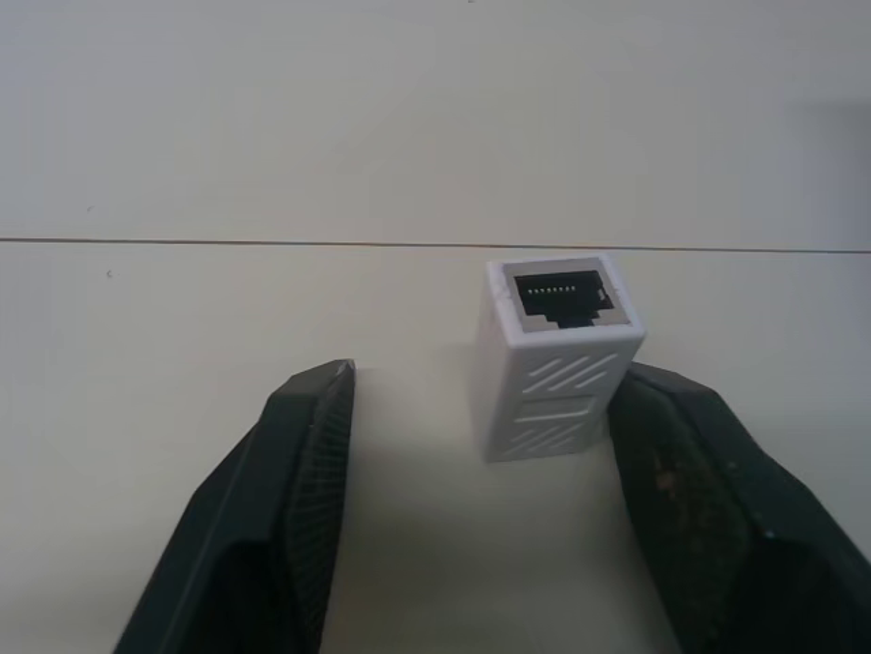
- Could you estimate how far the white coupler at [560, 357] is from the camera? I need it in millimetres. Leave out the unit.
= 77
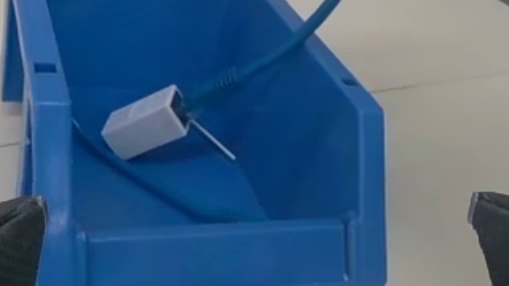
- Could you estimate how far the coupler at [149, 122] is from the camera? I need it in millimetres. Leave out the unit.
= 285
